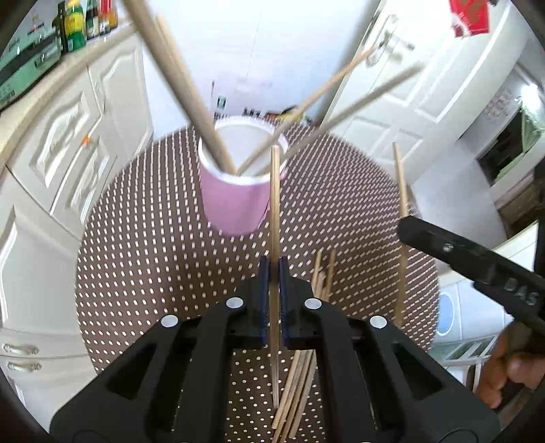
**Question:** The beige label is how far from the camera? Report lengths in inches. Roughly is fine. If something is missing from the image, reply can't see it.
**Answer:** can't see it

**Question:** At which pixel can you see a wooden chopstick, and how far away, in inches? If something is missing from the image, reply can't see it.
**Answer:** (x=274, y=204), 5 inches

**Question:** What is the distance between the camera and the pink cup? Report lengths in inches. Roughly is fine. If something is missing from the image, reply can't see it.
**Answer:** 7

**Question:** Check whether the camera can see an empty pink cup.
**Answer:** No

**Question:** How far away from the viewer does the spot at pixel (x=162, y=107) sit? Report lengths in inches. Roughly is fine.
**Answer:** 34

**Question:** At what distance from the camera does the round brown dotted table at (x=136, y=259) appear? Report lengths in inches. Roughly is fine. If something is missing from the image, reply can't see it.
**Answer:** 8

